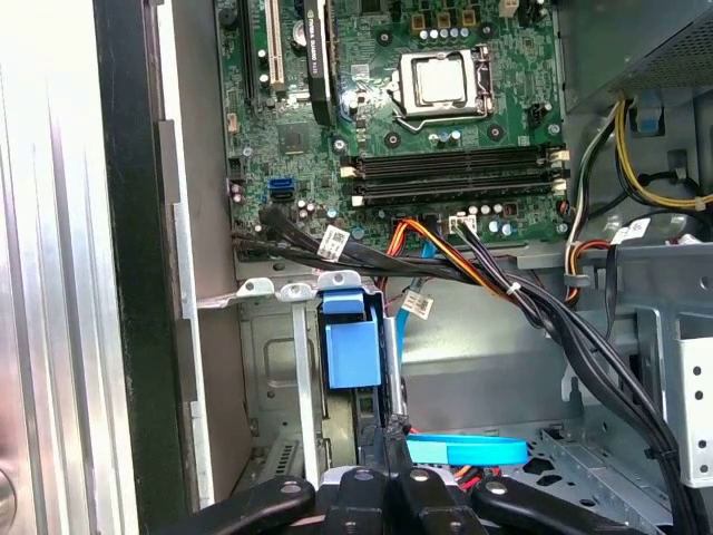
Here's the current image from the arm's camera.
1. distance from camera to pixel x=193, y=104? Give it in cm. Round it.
Looks like 25 centimetres.
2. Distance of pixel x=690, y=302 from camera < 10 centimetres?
No
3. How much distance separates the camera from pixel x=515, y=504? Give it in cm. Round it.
That's 10 centimetres.
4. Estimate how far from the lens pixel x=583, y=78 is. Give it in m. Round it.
Approximately 0.31 metres.
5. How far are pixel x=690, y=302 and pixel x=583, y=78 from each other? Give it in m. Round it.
Estimated: 0.18 metres.
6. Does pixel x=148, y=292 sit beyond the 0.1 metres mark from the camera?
Yes
